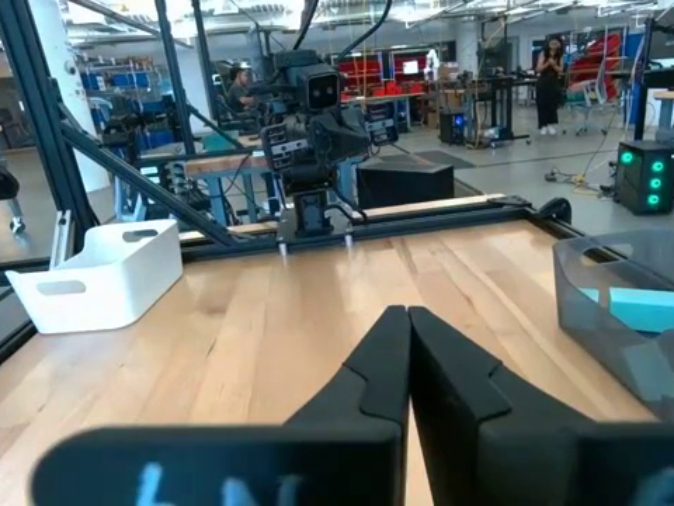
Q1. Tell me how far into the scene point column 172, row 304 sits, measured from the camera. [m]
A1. around 0.61 m

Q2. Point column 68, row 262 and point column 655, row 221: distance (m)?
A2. around 3.63 m

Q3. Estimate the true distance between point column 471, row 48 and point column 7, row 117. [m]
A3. around 5.04 m

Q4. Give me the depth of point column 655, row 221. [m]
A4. around 3.10 m

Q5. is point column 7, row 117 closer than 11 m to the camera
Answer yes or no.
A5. yes

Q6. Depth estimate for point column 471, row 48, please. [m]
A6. around 5.22 m

